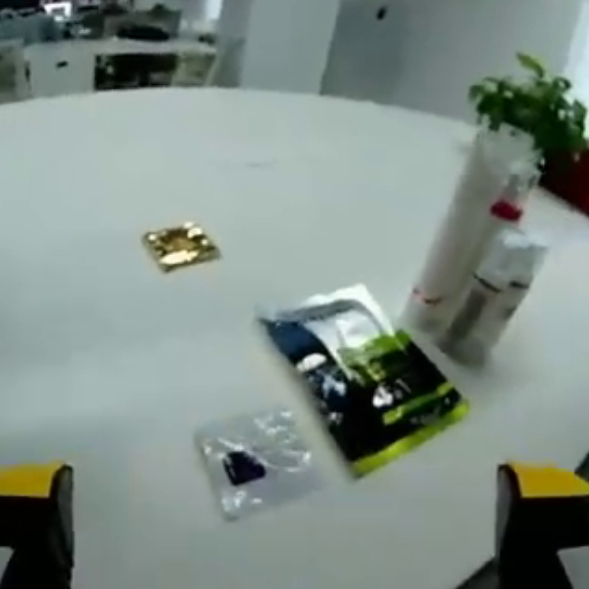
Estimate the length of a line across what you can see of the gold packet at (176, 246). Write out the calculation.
Real size ≈ 6.7 cm
Opposite edges: (149, 254), (211, 238)
Size in the image = √((211 - 149)² + (254 - 238)²) = 64 px
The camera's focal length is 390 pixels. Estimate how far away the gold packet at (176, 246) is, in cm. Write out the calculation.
Distance from the camera = focal length × real size / size in the image = 390 × 6.7 / 64 = 40.8 cm
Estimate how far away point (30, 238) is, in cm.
35.9
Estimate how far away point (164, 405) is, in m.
0.25
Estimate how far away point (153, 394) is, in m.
0.25
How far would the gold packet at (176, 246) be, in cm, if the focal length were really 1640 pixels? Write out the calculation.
Distance from the camera = focal length × real size / size in the image = 1640 × 6.7 / 64 = 171.7 cm
